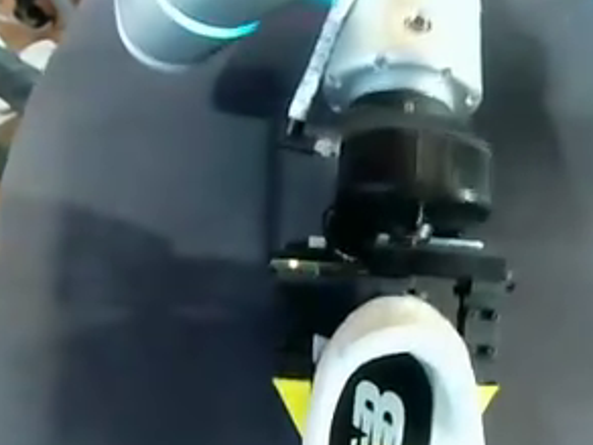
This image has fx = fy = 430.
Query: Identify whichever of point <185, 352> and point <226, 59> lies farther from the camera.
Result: My answer is point <226, 59>.
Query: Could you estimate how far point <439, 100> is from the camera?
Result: Somewhere near 22.3 cm.
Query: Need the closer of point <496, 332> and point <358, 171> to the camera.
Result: Point <358, 171> is nearer the lens.
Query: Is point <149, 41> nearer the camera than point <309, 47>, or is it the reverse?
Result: Point <149, 41>, it seems.
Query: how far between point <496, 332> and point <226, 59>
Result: I get 31.6 cm.
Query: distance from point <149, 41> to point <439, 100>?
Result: Straight line: 19.7 cm.
